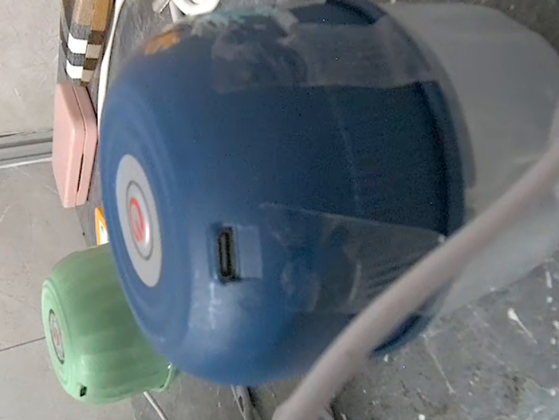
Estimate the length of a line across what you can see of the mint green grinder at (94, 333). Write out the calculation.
Physical span ≈ 7.8 cm
Edge pixels: (57, 262), (127, 397)
Span in pixels = √((127 − 57)² + (397 − 262)²) = 152 px
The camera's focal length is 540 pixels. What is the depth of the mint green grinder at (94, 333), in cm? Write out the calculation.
Depth = focal length × physical span ÷ span in pixels = 540 × 7.8 ÷ 152 = 27.7 cm
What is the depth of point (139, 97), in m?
0.117
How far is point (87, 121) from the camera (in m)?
0.558
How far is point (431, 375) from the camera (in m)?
0.209
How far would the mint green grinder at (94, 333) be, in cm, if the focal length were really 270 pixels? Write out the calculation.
Depth = focal length × physical span ÷ span in pixels = 270 × 7.8 ÷ 152 = 13.9 cm
